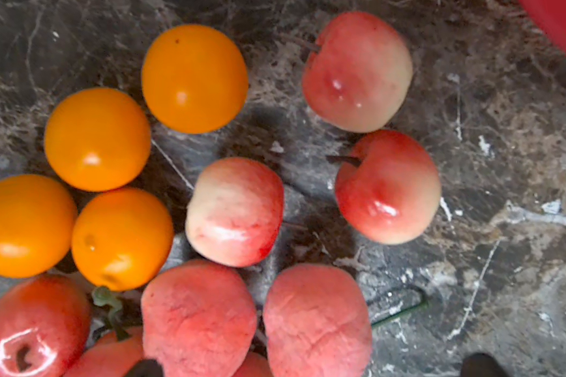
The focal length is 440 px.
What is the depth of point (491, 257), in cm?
17.8
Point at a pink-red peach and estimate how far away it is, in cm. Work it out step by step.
Position in the image: (317, 324)
Edge pixels: (267, 338), (370, 324)
Apparent span = √((370 - 267)² + (338 - 324)²) = 104 px
Physical span ≈ 3.5 cm
Distance from the camera = focal length × physical span / apparent span = 440 × 3.5 / 104 = 14.8 cm
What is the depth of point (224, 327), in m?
0.14
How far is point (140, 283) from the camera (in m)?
0.15
